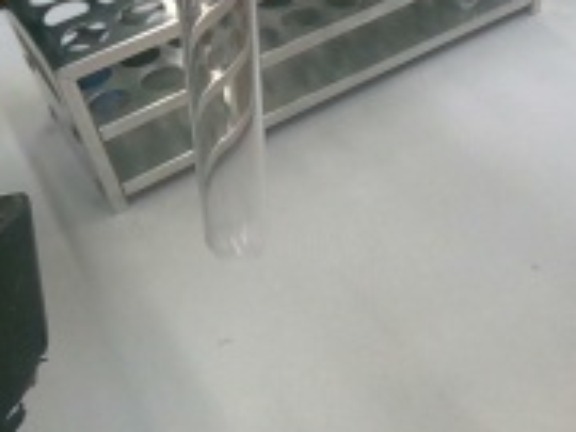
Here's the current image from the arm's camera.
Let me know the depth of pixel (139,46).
26.4 cm
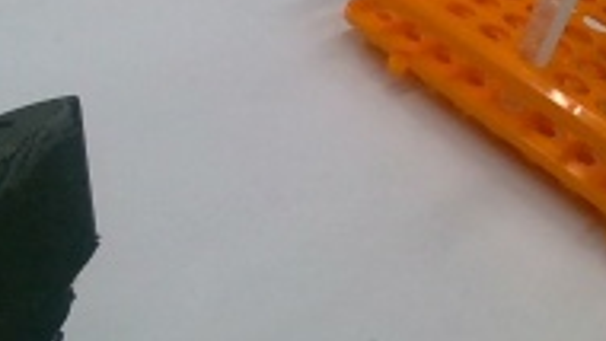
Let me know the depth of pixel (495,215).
31.0 cm
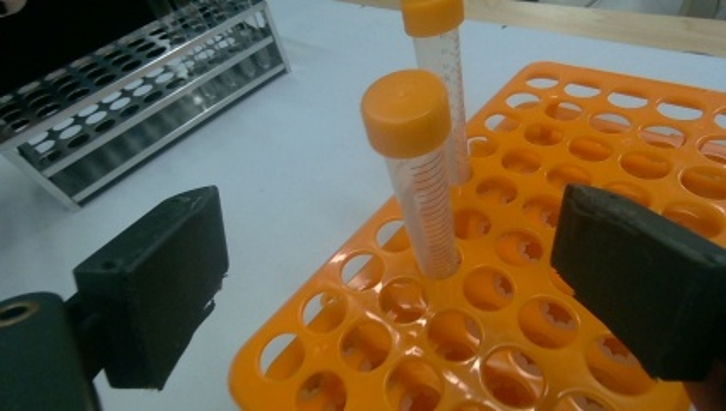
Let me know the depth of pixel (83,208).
31.4 cm
